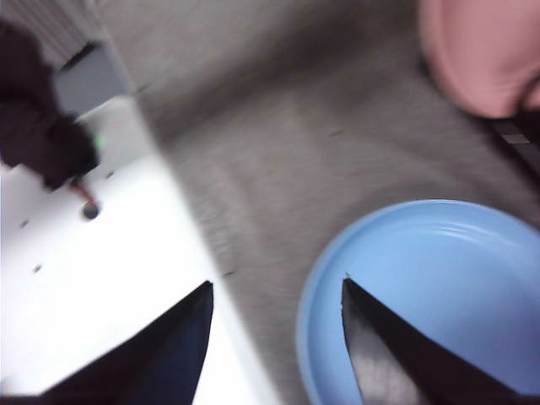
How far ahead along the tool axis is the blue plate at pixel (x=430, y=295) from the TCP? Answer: 13.8 centimetres
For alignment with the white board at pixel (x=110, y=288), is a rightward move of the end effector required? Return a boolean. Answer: False
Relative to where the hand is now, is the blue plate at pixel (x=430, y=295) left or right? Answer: Right
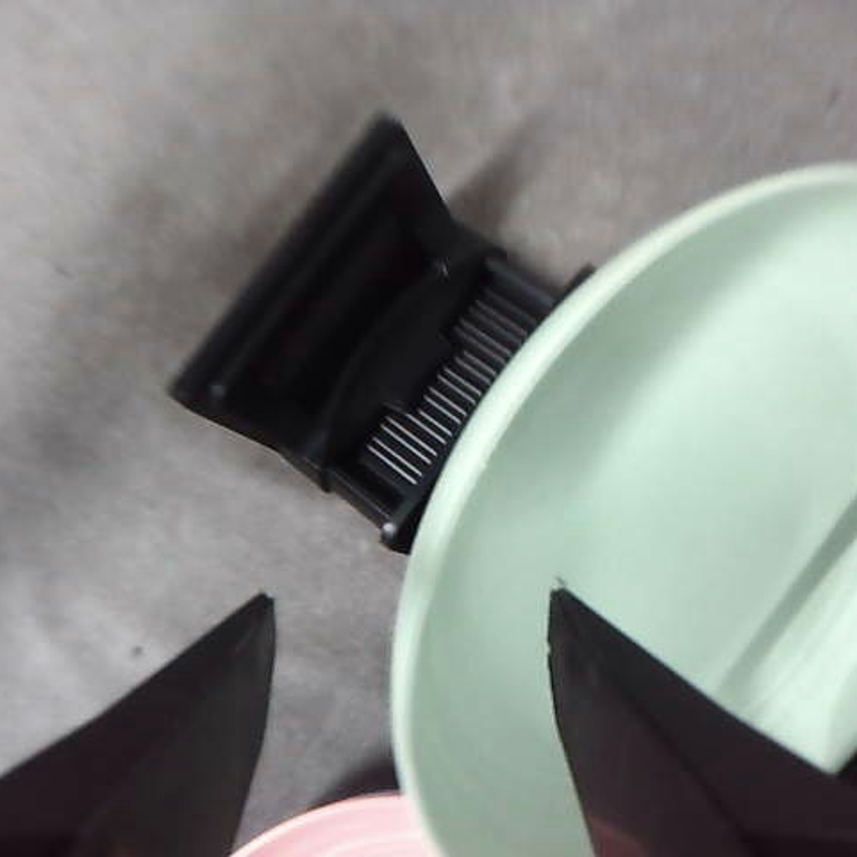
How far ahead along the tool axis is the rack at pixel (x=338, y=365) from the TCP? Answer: 17.7 centimetres
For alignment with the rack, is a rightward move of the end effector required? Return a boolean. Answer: False
